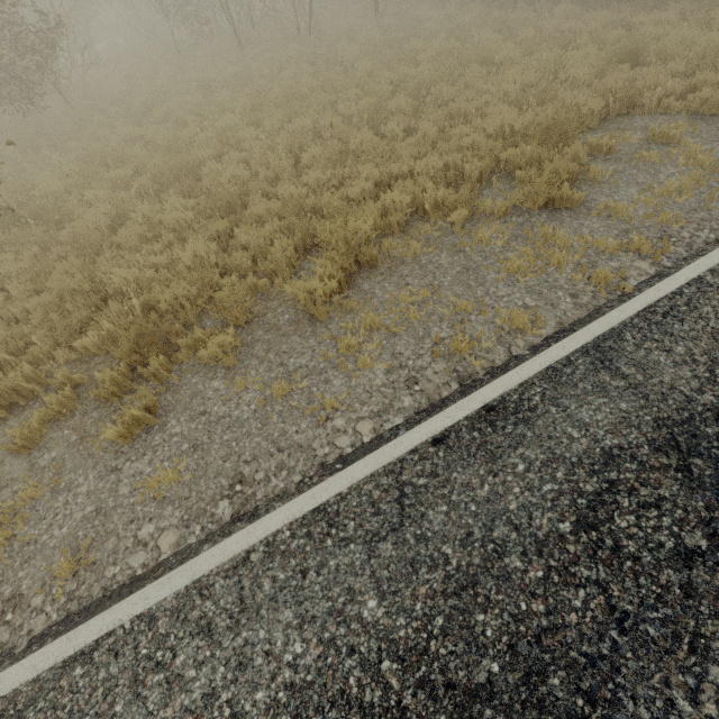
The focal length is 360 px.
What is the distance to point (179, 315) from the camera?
5.29m

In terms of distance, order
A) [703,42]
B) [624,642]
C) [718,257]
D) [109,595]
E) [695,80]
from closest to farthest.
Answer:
[624,642]
[109,595]
[718,257]
[695,80]
[703,42]

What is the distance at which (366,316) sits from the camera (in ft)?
14.5

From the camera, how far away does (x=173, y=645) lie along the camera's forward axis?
8.23 feet

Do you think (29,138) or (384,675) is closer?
(384,675)

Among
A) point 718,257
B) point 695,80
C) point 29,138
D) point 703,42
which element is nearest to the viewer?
point 718,257

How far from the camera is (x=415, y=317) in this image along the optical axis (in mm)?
4430

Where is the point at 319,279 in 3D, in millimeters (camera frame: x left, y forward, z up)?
(505, 4555, 1018)

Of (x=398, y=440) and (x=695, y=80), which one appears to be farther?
(x=695, y=80)

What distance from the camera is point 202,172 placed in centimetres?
834

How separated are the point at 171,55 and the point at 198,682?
2660 cm

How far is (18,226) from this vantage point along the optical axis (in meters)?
7.65

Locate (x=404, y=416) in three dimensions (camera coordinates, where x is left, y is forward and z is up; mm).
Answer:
(-448, 3543, -559)

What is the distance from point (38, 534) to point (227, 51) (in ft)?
67.4

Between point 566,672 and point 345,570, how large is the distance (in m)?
1.44

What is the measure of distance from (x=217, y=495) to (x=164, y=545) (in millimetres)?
546

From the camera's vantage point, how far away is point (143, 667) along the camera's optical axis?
245 centimetres

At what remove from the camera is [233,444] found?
12.1 ft

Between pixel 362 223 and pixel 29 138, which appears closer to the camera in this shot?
pixel 362 223

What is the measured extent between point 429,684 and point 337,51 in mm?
16908

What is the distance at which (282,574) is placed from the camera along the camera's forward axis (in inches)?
106

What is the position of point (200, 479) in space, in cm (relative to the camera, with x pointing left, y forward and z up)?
(154, 349, -116)

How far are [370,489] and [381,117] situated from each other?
872 cm
